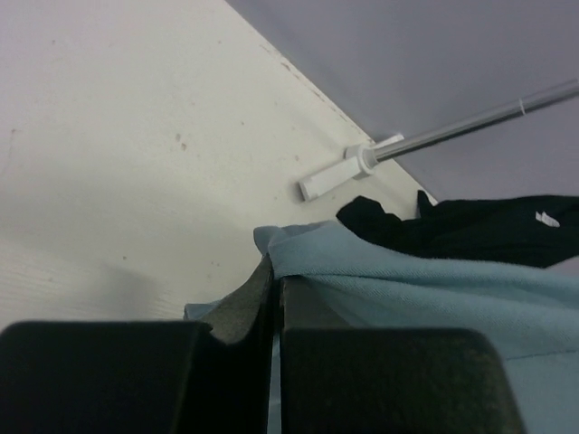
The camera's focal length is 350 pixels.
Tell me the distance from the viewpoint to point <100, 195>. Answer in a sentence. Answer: From the viewpoint of this photo, point <100, 195> is 11.7 inches away.
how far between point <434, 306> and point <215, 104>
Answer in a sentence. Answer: Taking depth into account, point <434, 306> and point <215, 104> are 14.4 inches apart.
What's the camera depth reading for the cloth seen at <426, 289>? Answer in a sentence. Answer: The camera depth at the cloth seen at <426, 289> is 5.3 inches.
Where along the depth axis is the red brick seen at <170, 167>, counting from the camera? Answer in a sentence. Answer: I don't see the red brick anywhere in the frame.
